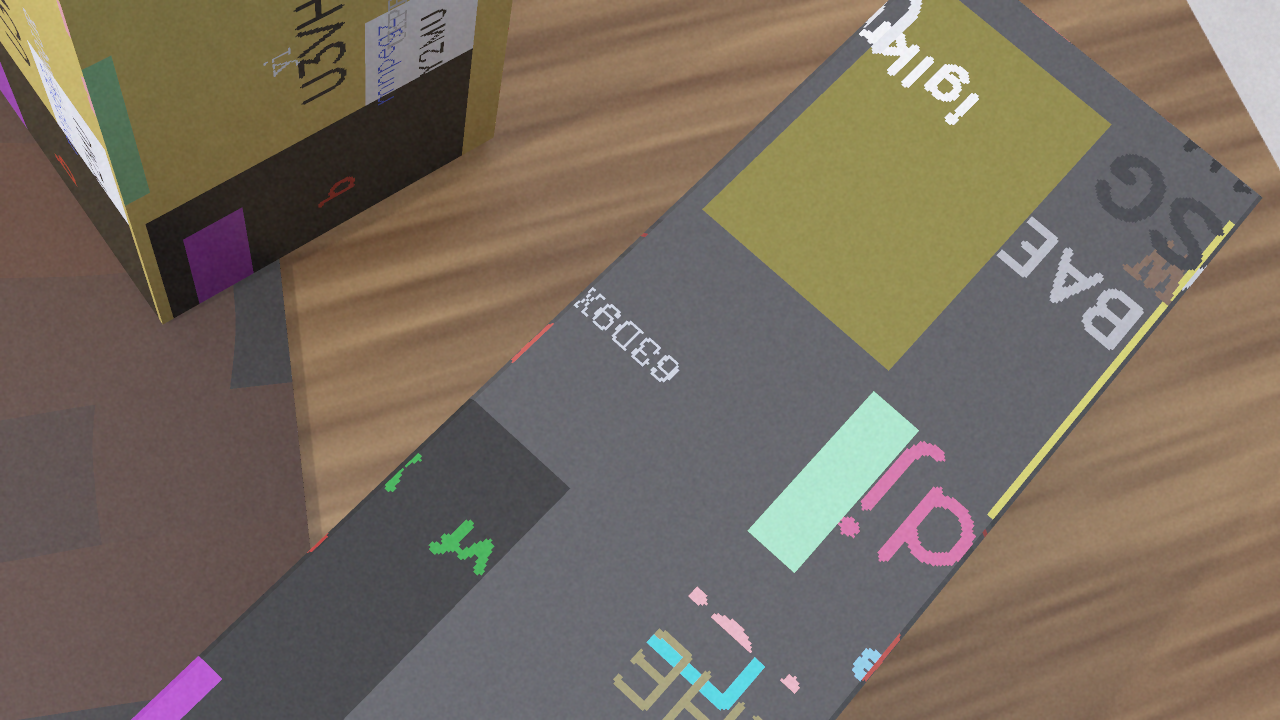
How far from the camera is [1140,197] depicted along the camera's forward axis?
9.74 inches

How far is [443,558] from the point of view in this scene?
20.7 centimetres

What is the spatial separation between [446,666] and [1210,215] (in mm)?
141

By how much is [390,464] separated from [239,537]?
0.097 feet

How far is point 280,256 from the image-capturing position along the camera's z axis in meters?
0.29

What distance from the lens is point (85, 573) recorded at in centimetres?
26.4

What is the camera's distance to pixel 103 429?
273 mm

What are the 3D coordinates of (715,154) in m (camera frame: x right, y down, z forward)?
(0.016, -0.042, 0.317)

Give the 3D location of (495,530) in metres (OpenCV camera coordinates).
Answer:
(-0.020, 0.023, 0.210)

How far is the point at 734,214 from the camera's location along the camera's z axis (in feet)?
0.77

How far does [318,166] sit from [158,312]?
0.04m

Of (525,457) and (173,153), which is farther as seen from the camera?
(173,153)

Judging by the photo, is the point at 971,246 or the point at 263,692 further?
the point at 971,246

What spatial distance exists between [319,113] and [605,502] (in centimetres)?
8.7

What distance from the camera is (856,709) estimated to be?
278 millimetres

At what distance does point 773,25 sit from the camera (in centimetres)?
33.1

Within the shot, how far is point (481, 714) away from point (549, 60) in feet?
0.53

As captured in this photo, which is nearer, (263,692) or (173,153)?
(263,692)

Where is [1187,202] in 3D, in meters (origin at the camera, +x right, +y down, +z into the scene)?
(0.088, -0.025, 0.248)

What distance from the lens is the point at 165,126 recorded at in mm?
228

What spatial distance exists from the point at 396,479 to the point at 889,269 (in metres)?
0.08
